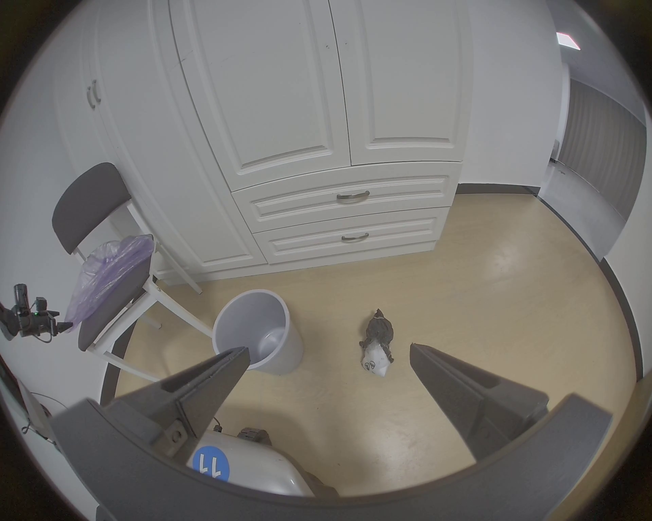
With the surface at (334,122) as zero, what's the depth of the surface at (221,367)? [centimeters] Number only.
-33.7
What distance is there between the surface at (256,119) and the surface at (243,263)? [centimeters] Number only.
60.3
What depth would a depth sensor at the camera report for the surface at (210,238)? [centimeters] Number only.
66.1
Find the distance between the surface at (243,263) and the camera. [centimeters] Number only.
78.5
